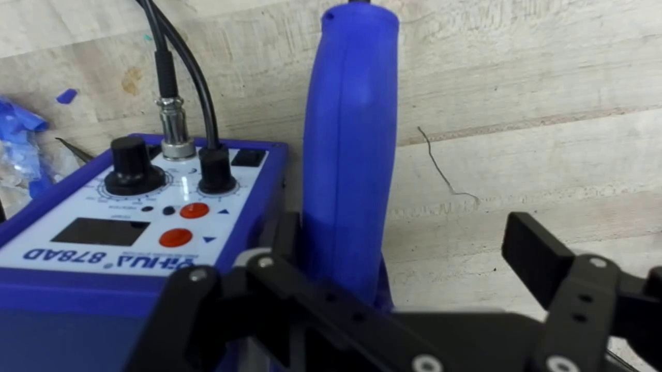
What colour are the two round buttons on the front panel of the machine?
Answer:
Orange-red
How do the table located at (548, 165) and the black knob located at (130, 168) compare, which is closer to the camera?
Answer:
The black knob is the nearer one.
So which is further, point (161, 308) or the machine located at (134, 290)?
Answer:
The machine located at (134, 290) is further away.
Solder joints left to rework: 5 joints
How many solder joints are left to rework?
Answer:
There are 5 solder joints left to rework.
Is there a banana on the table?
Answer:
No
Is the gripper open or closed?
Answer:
Open
